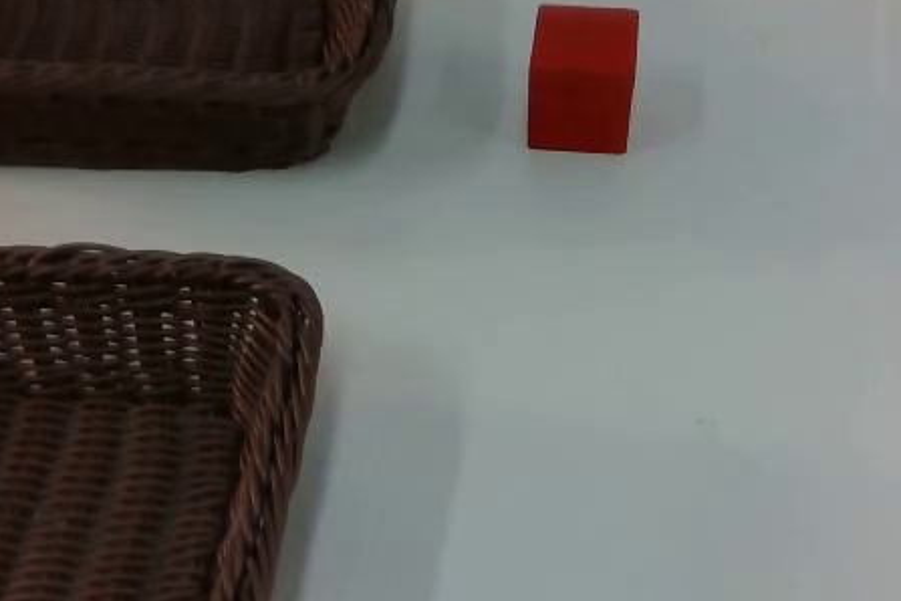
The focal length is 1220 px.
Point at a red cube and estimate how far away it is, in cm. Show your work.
Pixel: (583, 75)
Endpoints: (578, 153), (586, 6)
Apparent size = √((586 - 578)² + (153 - 6)²) = 147 px
Real size ≈ 6.9 cm
Depth = focal length × real size / apparent size = 1220 × 6.9 / 147 = 57.3 cm
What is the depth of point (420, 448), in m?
0.485
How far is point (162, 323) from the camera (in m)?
0.471
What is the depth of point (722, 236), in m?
0.559
